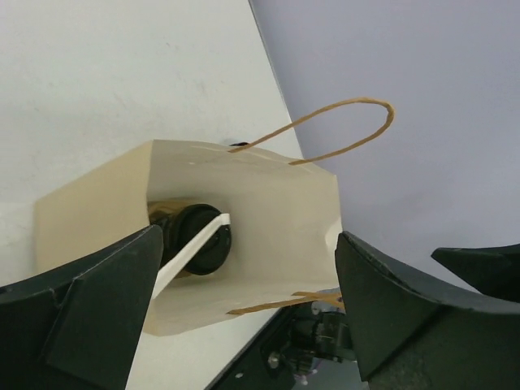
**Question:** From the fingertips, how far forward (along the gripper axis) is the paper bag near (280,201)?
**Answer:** 0.15 m in the pointing direction.

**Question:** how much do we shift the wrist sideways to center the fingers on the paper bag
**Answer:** Looks like 0.03 m to the right.

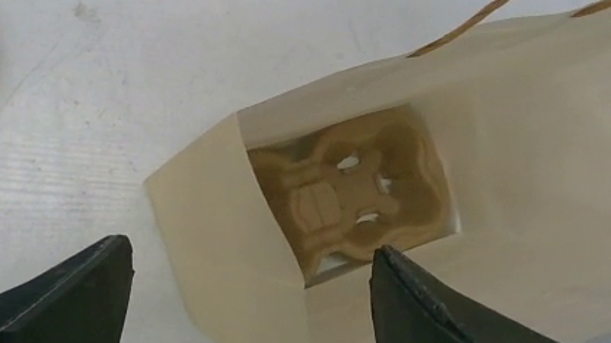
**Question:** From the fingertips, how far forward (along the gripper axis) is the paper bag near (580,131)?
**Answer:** 0.13 m in the pointing direction.

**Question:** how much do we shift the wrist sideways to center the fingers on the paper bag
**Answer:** Looks like 0.17 m to the right.

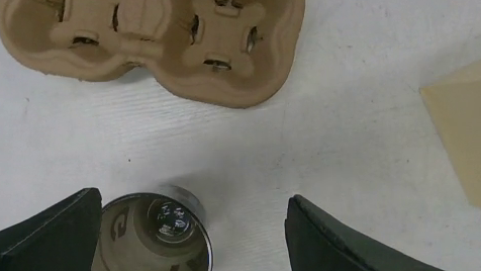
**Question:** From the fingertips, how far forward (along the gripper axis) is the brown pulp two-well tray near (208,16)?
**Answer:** 0.20 m in the pointing direction.

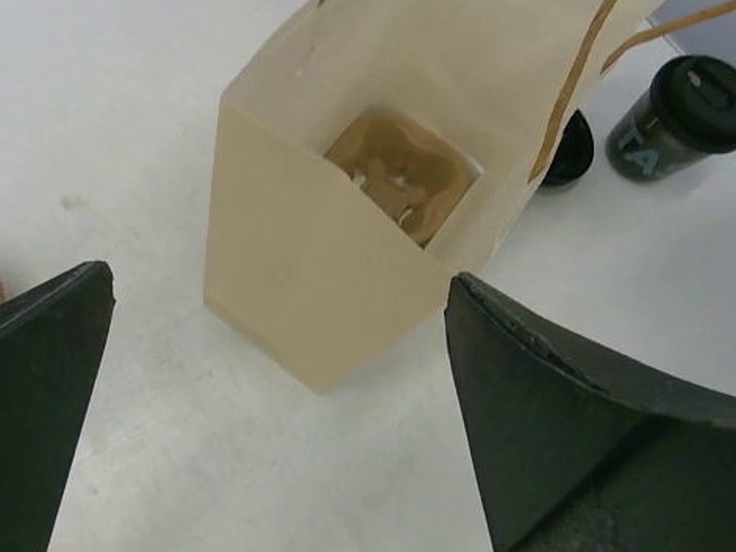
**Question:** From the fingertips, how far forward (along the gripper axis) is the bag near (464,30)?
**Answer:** 0.26 m in the pointing direction.

